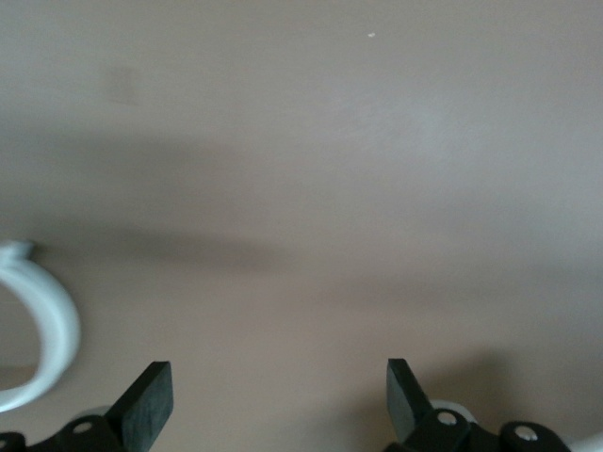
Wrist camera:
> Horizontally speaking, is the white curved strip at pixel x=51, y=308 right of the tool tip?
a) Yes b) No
b)
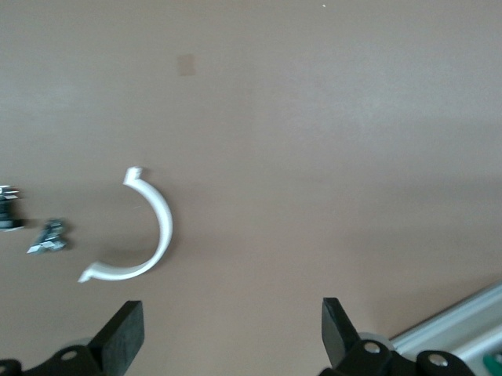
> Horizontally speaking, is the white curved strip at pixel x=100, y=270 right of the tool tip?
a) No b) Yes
a)
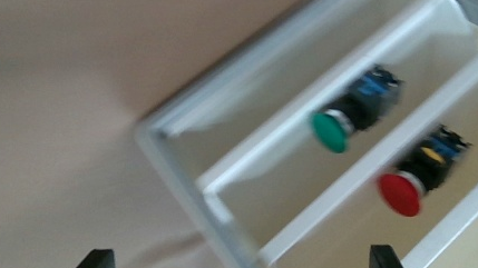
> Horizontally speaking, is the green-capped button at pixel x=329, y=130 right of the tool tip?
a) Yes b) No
a)
